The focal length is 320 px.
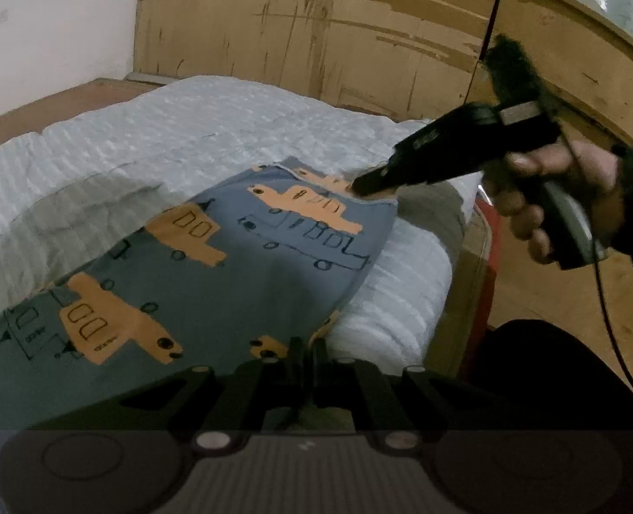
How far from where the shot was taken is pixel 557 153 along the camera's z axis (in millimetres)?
186

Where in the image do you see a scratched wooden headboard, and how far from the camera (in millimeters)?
(327, 35), 635 millimeters

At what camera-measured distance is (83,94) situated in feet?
2.46

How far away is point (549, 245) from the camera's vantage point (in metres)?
0.21

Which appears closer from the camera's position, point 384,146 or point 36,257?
point 36,257

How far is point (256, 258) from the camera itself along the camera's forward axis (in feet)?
0.66

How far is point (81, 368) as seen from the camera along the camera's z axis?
122 millimetres

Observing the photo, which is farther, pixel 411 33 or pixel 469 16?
pixel 411 33

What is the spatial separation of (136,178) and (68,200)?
7.7 centimetres

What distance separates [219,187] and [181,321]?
13.2 centimetres

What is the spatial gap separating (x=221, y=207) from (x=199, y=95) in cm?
41.7

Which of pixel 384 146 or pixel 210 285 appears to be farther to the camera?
pixel 384 146

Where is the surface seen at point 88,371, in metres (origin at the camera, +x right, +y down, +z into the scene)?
(-0.112, 0.056, 0.122)

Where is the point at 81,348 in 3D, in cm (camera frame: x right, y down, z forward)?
(-12.3, 4.7, 13.0)

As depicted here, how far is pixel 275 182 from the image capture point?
26.9cm

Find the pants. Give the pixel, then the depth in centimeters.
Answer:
[201, 269], 18.5 centimeters

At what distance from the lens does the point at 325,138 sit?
0.43 m

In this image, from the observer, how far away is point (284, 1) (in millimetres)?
631

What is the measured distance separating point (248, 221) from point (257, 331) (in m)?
0.10

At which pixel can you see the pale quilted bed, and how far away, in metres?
[175, 122], 0.417 metres
